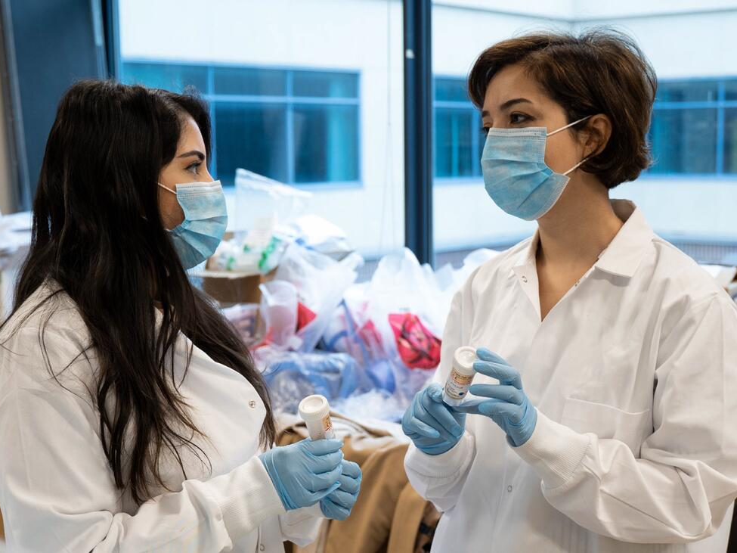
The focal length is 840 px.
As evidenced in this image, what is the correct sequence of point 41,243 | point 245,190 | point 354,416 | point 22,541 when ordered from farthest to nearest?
point 245,190 → point 354,416 → point 41,243 → point 22,541

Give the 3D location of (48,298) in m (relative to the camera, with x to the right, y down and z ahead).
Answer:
(-0.49, 0.03, 1.29)

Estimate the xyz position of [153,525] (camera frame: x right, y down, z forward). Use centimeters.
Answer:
(-31, 36, 122)

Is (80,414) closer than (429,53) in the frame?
Yes

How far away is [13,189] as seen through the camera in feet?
16.1

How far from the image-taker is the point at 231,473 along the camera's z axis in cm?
133

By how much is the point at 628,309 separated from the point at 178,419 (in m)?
0.76

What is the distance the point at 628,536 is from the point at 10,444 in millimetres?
939

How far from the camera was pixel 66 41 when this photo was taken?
4.72 metres

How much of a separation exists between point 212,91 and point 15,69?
4.00 ft

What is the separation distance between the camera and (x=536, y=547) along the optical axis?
4.72 feet

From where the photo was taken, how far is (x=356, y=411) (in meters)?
2.85

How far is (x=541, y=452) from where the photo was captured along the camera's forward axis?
1.32 m

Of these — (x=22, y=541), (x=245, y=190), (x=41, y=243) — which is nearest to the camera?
(x=22, y=541)

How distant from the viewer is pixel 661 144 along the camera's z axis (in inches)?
129

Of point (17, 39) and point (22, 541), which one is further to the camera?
point (17, 39)

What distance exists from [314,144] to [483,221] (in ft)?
3.02

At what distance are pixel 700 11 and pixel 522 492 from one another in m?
2.33

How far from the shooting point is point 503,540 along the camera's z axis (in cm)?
147

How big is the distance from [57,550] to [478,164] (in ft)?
9.75

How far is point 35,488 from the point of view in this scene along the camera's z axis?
45.9 inches

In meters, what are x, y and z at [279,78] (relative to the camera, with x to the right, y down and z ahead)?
(-0.44, -0.98, 4.14)

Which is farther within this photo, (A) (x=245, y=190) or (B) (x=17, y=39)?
(B) (x=17, y=39)
